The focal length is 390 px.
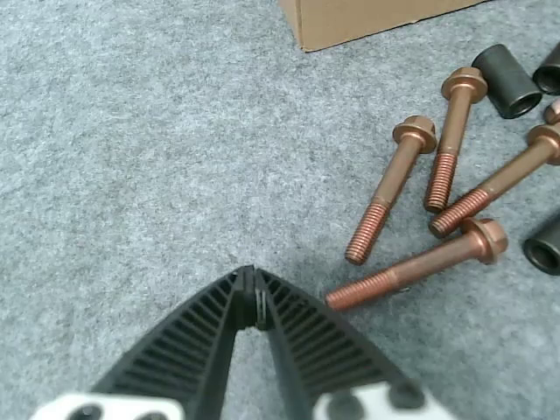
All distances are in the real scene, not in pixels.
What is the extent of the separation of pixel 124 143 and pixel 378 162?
5.24 inches

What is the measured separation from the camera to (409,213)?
0.179 meters

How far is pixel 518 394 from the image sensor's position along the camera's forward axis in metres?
0.145

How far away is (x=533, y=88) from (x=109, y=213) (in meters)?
0.208

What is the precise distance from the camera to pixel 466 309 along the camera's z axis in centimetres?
15.9

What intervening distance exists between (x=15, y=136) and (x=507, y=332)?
0.863 ft

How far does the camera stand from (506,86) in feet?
0.613

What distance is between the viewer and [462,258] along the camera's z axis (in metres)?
0.158

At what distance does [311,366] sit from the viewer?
84 mm

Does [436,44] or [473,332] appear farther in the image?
[436,44]

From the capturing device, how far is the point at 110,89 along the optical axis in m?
0.231

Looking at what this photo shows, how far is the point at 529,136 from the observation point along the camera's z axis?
0.183 m

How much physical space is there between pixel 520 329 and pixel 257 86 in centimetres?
17.1

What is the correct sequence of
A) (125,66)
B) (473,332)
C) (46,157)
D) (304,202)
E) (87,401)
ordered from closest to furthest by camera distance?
(87,401) → (473,332) → (304,202) → (46,157) → (125,66)

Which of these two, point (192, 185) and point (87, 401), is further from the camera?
point (192, 185)

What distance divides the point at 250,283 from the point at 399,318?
0.240 feet

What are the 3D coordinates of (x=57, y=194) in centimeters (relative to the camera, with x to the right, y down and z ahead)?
(-11.2, -0.8, 20.1)

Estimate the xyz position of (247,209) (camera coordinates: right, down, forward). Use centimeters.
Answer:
(-1.5, 0.0, 18.8)

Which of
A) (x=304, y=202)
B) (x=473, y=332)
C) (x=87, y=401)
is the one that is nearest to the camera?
(x=87, y=401)

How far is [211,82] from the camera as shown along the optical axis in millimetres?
226

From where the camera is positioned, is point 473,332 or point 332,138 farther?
point 332,138

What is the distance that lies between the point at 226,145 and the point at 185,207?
4.0cm

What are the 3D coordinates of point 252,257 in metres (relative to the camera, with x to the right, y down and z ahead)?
(-0.012, 0.021, 0.178)
